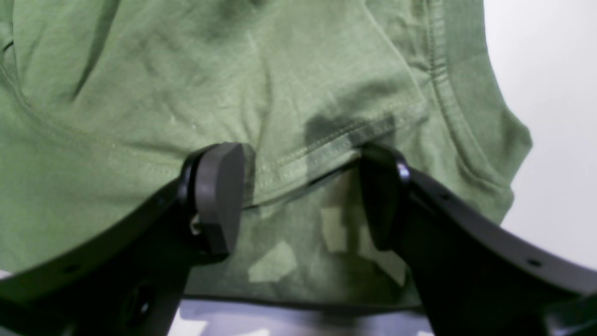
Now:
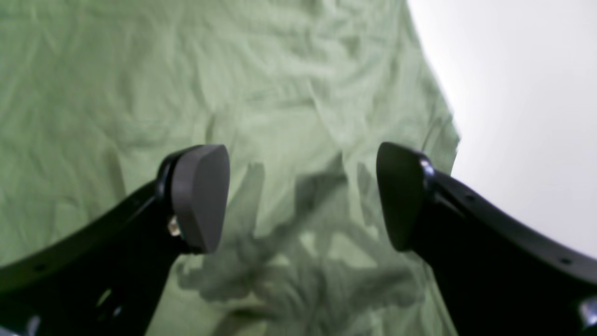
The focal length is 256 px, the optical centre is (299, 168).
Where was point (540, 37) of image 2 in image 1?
out of view
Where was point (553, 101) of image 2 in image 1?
out of view
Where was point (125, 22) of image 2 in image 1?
out of view
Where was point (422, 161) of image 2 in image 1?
on the gripper
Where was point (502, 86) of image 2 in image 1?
out of view
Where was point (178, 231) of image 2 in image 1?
on the gripper
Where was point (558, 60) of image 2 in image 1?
out of view
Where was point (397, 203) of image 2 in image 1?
on the gripper
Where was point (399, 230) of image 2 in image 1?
on the gripper
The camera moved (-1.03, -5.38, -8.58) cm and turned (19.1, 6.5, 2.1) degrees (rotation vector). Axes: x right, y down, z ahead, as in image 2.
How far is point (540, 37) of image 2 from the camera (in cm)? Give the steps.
Same point in image 1: out of view, so can't triangulate
Estimated depth ≈ 27.1 cm
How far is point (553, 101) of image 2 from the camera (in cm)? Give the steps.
Same point in image 1: out of view, so can't triangulate
Estimated depth ≈ 25.4 cm
